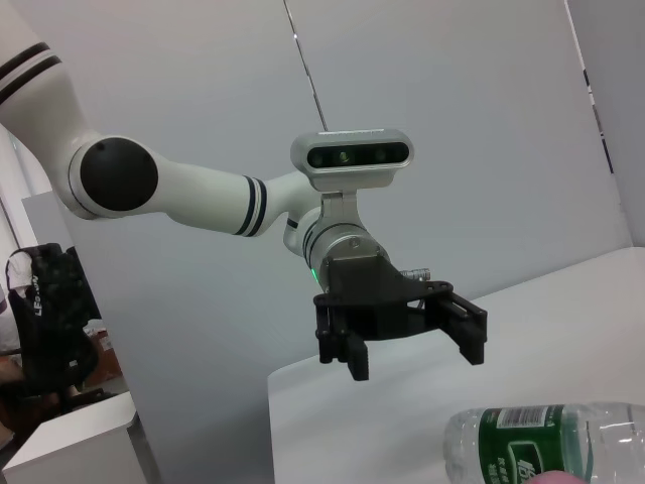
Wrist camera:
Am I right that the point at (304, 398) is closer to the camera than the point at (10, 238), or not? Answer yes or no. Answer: Yes.
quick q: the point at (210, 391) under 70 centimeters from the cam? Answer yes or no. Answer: No.
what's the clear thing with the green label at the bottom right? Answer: a plastic bottle
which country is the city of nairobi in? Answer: kenya
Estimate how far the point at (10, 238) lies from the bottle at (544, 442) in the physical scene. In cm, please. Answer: About 306.4 centimeters.
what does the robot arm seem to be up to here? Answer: reaching to pick something up
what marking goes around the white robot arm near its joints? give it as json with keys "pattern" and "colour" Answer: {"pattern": "stripes", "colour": "black"}
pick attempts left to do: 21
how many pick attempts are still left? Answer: 21 pick attempts
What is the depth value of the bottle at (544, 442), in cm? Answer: About 37.6 centimeters.
